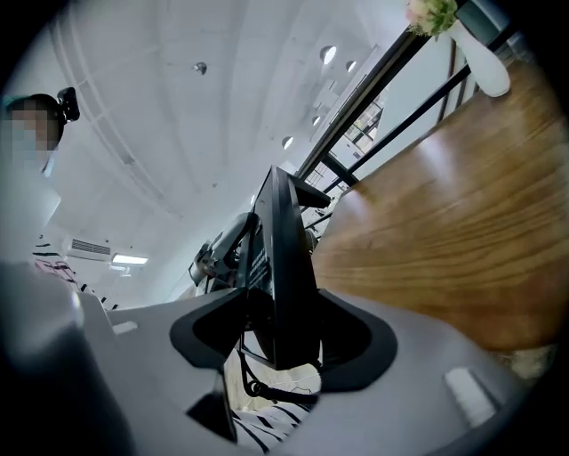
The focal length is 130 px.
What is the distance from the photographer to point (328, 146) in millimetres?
793

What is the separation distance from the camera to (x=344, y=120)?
603mm

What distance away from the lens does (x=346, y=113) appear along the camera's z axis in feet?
1.853

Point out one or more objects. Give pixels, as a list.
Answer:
- dark cord (268, 388)
- table (445, 240)
- telephone (282, 258)
- vase (482, 54)
